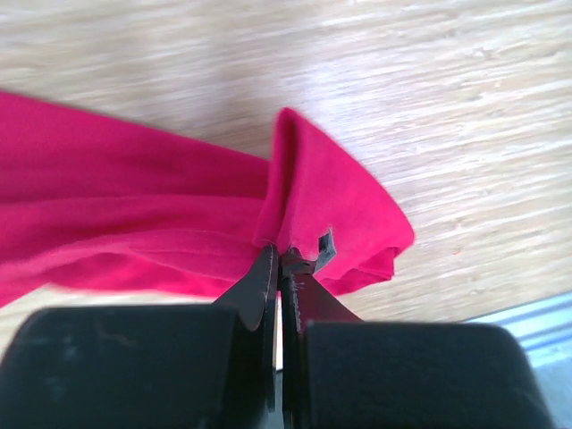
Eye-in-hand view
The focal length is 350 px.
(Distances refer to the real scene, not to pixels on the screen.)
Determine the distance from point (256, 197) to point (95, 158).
12.1 cm
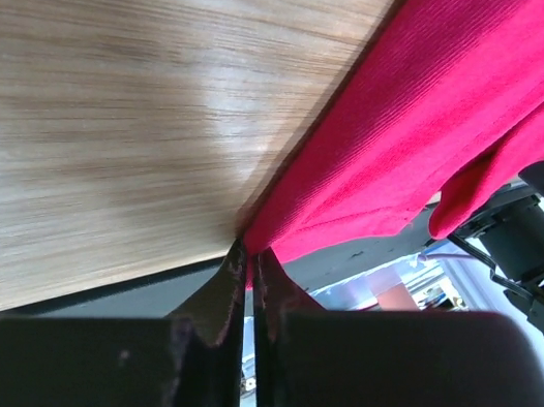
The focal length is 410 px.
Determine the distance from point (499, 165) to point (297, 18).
15.6 cm
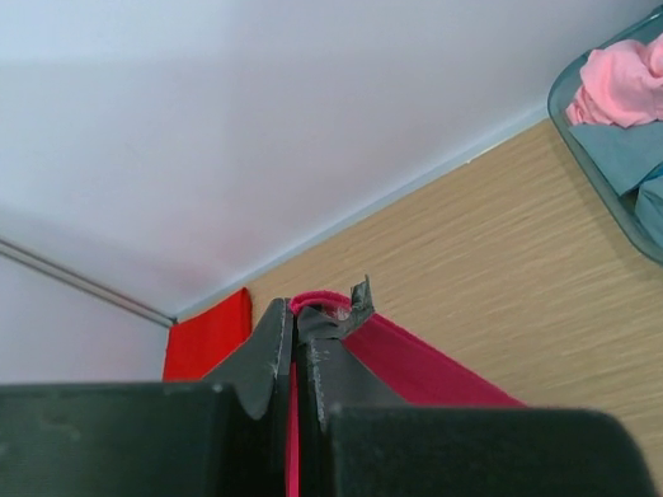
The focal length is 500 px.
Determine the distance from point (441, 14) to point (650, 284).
43.5 cm
